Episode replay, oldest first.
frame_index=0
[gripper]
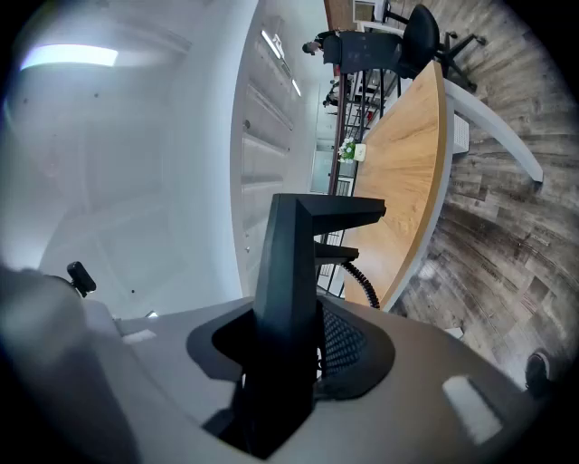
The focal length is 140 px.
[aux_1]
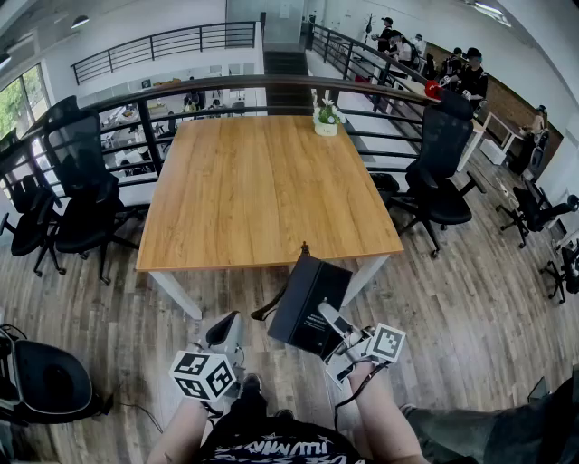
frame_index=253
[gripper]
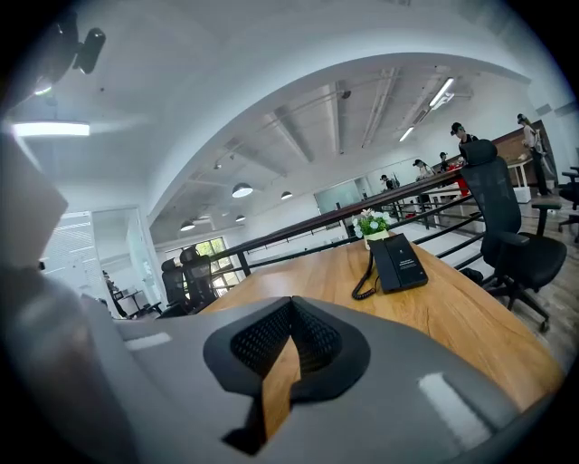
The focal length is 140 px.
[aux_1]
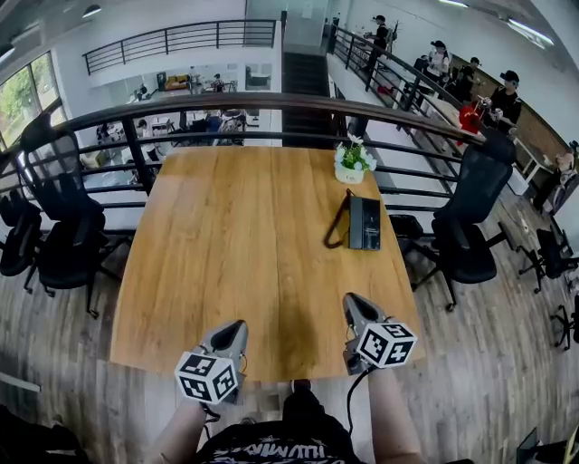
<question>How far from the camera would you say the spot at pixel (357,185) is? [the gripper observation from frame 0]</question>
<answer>Around 0.98 m.</answer>
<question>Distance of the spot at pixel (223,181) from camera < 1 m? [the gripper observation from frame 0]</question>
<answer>Nope.</answer>
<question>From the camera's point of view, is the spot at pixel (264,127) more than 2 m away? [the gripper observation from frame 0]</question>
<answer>Yep.</answer>
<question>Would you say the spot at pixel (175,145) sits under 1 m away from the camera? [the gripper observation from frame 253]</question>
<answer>Nope.</answer>
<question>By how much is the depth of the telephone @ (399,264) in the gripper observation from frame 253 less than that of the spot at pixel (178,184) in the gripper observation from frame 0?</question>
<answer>1.41 m.</answer>
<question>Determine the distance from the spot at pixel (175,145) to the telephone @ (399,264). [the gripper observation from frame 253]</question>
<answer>Around 2.50 m.</answer>
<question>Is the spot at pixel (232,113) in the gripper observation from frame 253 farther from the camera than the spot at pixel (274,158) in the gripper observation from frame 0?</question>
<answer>Nope.</answer>
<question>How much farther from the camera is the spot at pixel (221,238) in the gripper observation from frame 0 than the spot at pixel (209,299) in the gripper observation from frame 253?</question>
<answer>0.75 m.</answer>
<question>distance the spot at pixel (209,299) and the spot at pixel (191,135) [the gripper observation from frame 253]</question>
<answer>Around 1.91 m.</answer>
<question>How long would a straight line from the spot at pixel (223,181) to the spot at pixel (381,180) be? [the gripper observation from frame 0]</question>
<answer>Around 1.69 m.</answer>
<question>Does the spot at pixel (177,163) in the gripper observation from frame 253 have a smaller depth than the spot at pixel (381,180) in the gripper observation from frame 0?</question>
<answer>Nope.</answer>
